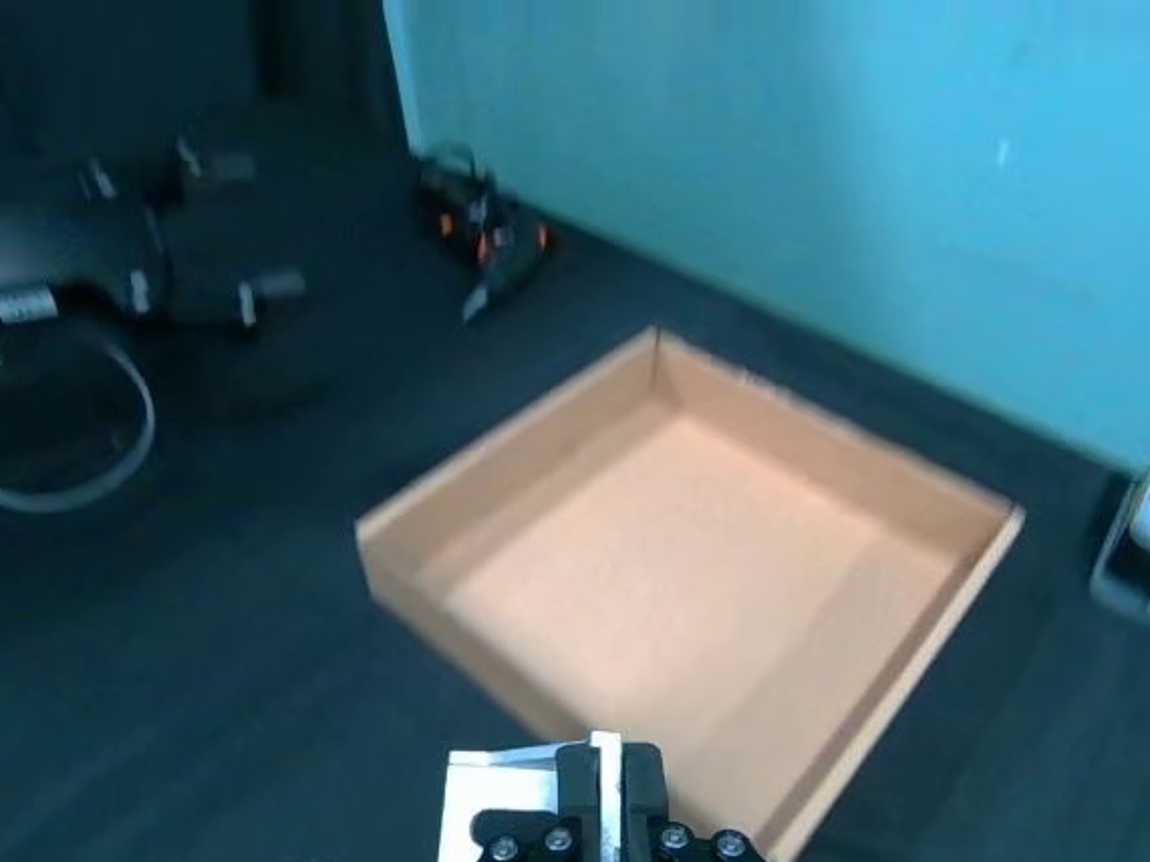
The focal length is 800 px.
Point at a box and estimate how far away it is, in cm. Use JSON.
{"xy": [677, 558], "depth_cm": 36.4}
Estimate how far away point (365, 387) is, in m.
0.451
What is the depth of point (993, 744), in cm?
30.4
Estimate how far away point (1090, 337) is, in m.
0.636
